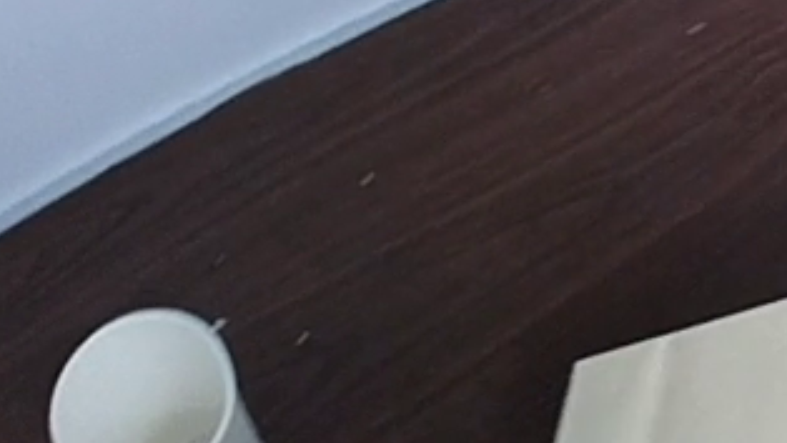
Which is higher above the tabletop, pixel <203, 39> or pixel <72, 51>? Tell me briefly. It's pixel <72, 51>.
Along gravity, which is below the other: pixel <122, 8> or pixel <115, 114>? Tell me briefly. Pixel <115, 114> is lower.
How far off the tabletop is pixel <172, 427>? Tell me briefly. Its height is 3.4 centimetres.
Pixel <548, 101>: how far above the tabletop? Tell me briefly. It's 0.0 centimetres up.
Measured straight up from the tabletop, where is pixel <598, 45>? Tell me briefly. It's 0.0 centimetres up.
